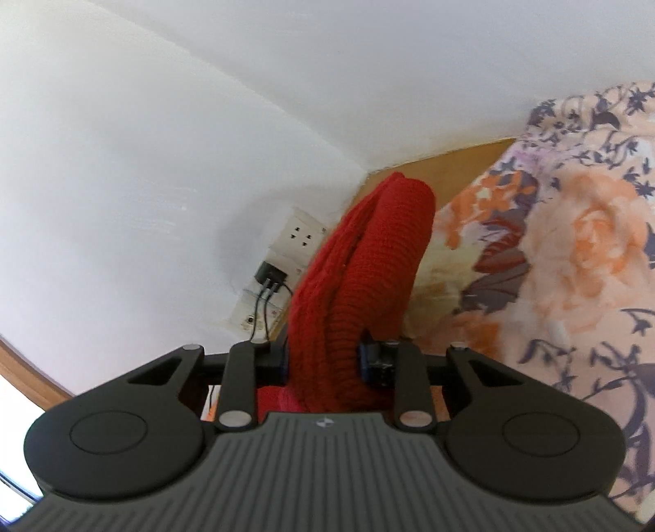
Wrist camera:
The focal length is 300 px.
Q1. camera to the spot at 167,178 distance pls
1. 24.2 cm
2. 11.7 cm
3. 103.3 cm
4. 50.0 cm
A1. 4

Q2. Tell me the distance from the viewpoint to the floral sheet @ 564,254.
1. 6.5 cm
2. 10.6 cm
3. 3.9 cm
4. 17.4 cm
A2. 4

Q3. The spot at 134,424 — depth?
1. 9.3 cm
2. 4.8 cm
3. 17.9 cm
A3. 2

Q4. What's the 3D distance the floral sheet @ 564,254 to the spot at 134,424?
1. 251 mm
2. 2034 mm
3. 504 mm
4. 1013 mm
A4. 1

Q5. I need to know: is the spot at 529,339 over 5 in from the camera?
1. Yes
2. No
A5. 1

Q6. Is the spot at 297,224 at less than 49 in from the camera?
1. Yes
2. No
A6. 1

